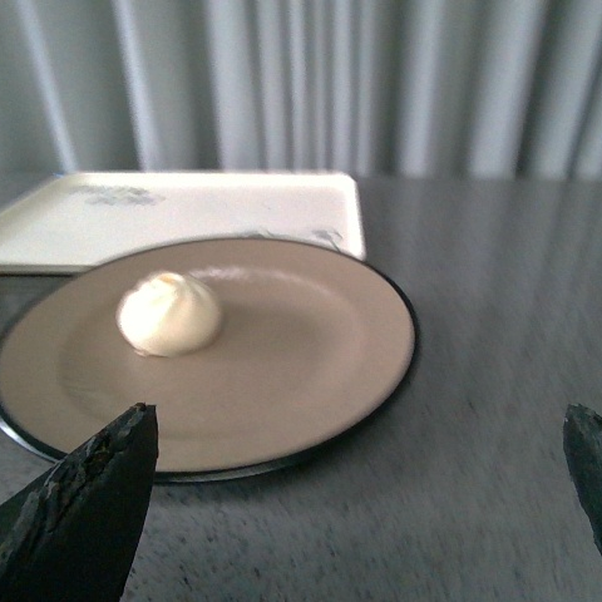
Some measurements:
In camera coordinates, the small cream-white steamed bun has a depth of 0.274 meters.
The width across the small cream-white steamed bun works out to 0.056 meters.
